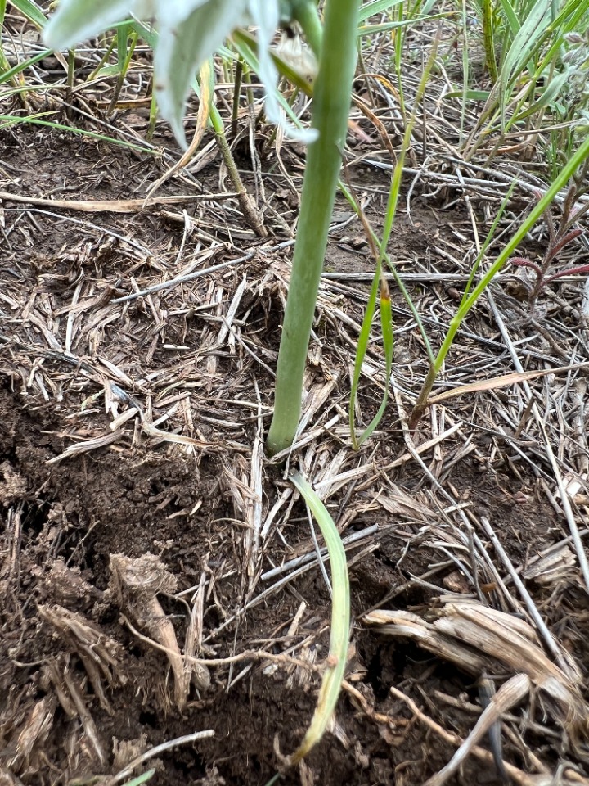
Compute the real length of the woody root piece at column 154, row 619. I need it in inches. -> 1.3
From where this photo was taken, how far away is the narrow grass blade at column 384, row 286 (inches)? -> 5.4
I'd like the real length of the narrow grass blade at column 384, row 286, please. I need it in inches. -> 3.2
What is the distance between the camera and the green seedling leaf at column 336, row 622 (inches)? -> 5.1
